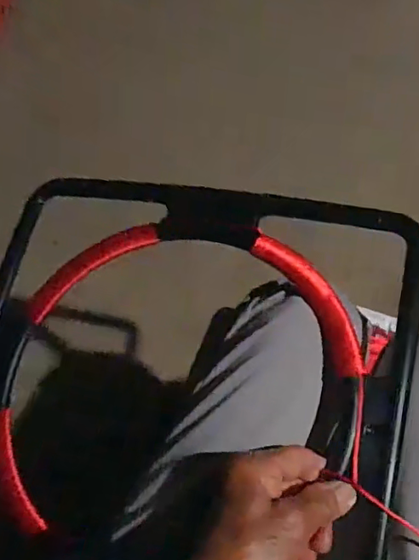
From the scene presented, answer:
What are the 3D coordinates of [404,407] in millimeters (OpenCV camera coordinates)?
(129, 85, 336)

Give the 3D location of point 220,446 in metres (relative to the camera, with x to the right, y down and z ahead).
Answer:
(0.007, 0.115, 0.358)

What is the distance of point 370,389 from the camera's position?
36.1cm

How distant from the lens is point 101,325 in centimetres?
80.7

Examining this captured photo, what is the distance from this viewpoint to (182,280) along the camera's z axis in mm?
885

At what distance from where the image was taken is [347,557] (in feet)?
1.159

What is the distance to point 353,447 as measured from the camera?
0.332 meters

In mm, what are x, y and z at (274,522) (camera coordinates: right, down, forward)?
(36, 137, 285)

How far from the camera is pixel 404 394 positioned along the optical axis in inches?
13.38

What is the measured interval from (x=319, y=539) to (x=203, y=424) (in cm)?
10.8

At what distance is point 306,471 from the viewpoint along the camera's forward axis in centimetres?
32.8

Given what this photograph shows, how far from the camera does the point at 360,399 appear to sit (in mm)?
341

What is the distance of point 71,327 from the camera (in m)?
0.764
